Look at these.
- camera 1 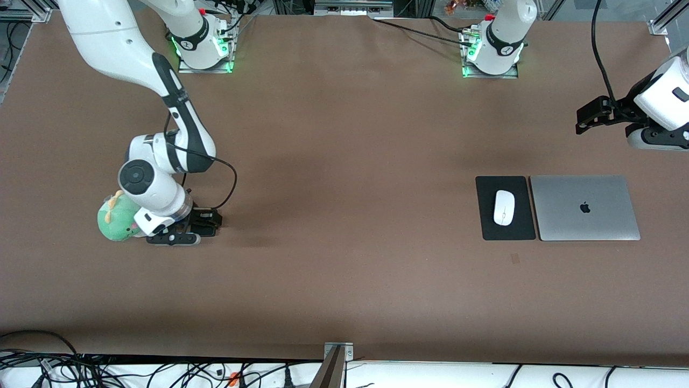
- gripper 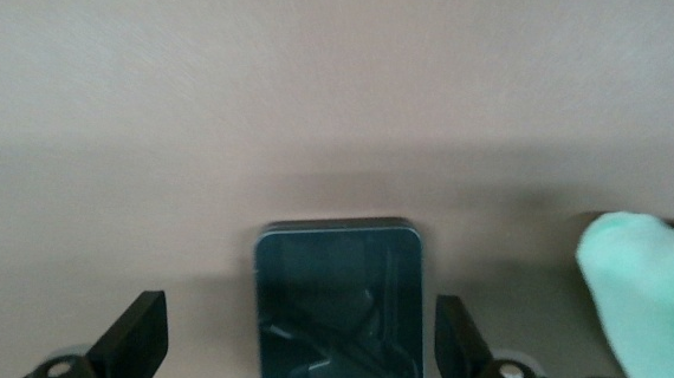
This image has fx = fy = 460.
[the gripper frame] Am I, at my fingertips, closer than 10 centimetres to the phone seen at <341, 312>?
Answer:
Yep.
